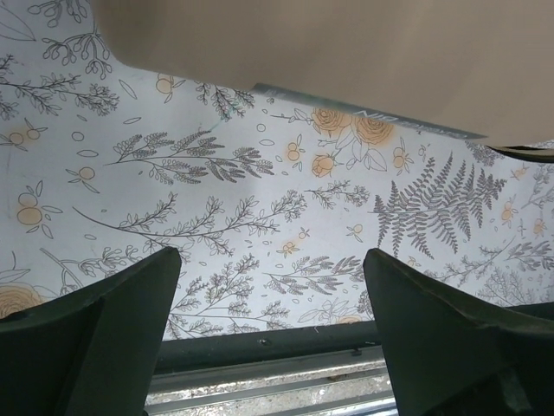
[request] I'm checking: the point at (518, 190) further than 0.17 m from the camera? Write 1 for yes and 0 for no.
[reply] 1
